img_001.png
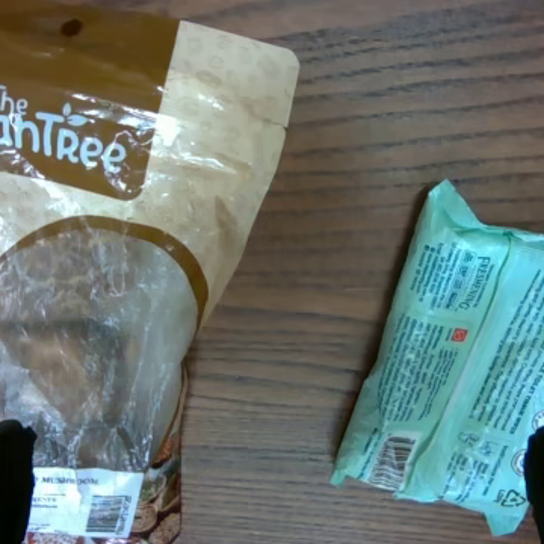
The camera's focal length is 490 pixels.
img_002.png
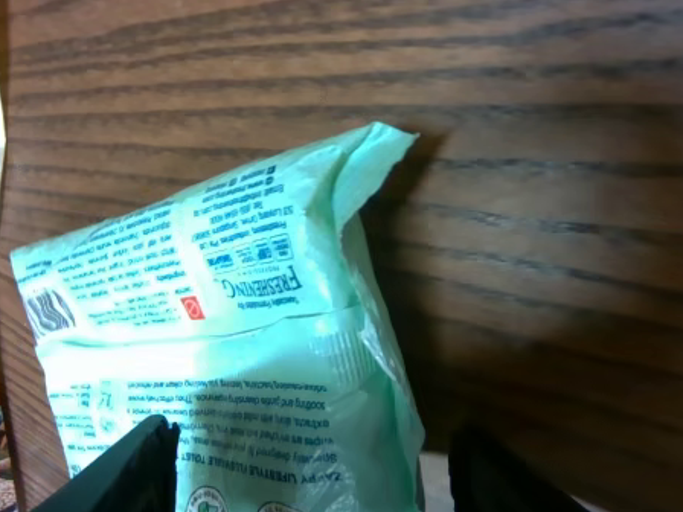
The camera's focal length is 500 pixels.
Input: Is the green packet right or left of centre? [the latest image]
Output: left
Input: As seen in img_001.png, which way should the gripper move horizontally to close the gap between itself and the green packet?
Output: right
